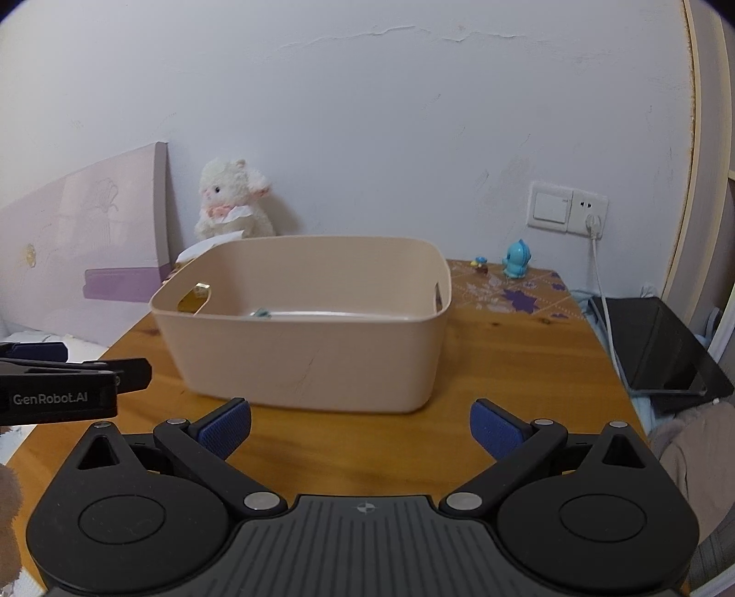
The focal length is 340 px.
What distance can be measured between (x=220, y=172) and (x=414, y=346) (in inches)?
20.50

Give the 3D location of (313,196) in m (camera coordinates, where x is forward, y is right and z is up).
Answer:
(0.664, -0.111, 0.258)

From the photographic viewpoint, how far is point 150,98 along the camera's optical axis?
56.7 centimetres

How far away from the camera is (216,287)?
1.440 feet

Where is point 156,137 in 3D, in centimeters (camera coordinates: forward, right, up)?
(62.3, -51.0, 44.7)

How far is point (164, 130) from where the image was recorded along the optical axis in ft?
2.008

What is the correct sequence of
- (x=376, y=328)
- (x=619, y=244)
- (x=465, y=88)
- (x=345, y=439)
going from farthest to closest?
(x=619, y=244) > (x=465, y=88) > (x=345, y=439) > (x=376, y=328)

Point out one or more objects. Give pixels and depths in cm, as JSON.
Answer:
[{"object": "tiny figurine", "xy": [480, 264], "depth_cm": 62.2}, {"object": "beige plastic bin", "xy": [302, 358], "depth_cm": 28.7}, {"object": "wooden table", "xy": [519, 367], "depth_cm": 39.8}, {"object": "white plush lamb", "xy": [231, 199], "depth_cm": 58.0}]

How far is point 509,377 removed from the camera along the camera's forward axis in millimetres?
384

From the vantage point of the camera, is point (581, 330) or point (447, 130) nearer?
point (581, 330)

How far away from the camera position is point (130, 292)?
738 mm

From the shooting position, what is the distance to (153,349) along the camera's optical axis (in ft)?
1.438

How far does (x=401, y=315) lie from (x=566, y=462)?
0.403m

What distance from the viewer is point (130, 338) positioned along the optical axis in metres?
0.465

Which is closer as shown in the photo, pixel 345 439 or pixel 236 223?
pixel 345 439

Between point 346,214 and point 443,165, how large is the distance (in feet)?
0.715

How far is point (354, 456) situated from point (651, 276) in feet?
2.567

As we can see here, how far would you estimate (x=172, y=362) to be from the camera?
1.363ft
